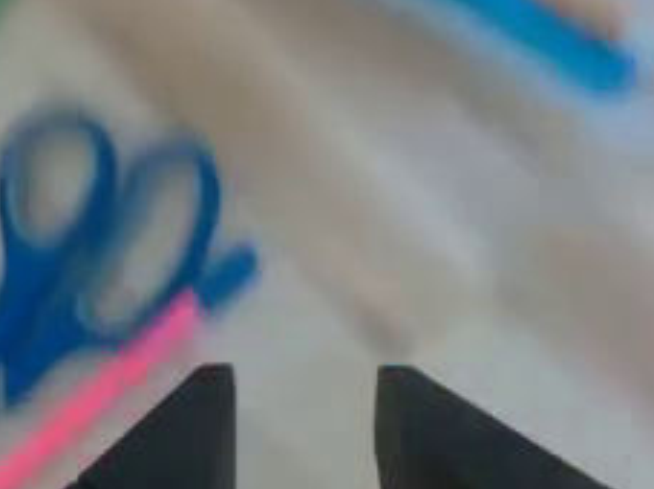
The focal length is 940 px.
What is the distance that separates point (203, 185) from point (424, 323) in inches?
3.25

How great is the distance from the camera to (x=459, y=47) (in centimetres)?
30.7

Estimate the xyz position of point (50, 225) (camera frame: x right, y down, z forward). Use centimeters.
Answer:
(-9.2, -0.6, 30.1)

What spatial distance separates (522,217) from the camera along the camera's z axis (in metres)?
0.30

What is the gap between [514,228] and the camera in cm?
29.9

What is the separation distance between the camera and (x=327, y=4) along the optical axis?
31.1 cm

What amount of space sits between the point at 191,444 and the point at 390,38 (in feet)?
0.80

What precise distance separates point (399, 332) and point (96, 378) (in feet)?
0.32

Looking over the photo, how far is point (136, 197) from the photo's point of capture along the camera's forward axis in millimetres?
301

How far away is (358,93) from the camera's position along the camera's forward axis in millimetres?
306

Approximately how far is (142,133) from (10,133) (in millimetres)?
46

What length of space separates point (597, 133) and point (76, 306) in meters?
0.17

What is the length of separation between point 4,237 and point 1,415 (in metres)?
0.06

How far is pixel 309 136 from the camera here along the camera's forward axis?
0.30m

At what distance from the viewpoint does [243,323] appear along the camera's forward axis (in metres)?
0.30

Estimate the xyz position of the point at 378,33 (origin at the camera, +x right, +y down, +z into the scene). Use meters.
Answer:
(0.016, -0.069, 0.309)

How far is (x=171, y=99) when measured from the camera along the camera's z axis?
30.7 centimetres

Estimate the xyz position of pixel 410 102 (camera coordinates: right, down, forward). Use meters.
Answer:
(0.026, -0.046, 0.306)
